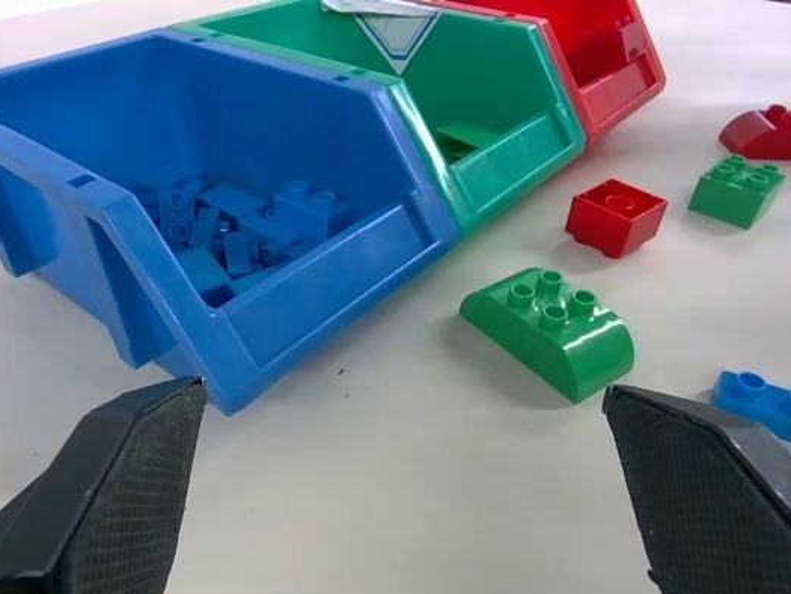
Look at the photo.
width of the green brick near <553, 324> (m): 0.035
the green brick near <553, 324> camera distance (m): 0.211
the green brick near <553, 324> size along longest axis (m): 0.058
